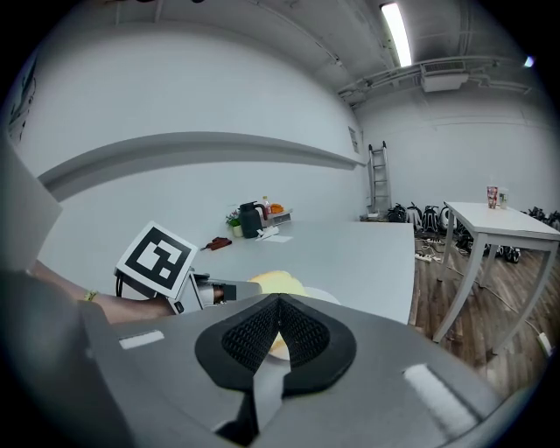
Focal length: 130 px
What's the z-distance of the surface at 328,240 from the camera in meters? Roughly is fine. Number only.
0.53

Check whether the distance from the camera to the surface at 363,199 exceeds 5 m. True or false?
false

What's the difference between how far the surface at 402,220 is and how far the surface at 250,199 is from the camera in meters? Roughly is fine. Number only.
0.79

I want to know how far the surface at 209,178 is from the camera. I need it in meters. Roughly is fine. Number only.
0.83

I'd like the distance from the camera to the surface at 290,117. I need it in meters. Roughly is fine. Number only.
1.09

